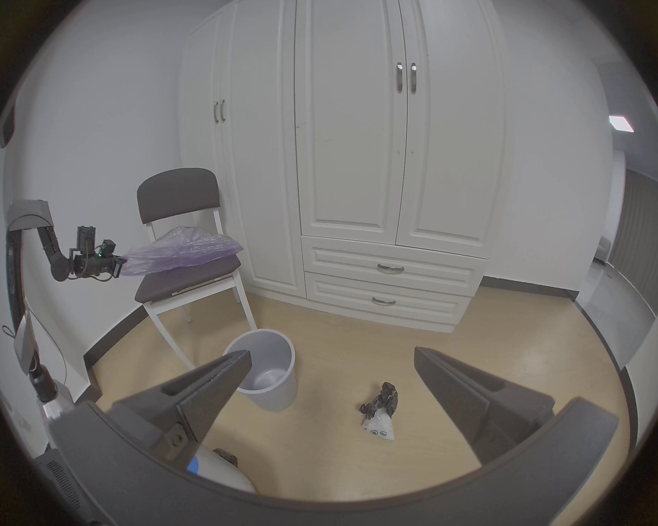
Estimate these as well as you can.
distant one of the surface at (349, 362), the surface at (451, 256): The surface at (349, 362).
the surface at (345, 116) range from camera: 50.0cm.
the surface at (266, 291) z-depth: 104.7cm.
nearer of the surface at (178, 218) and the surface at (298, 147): The surface at (298, 147).
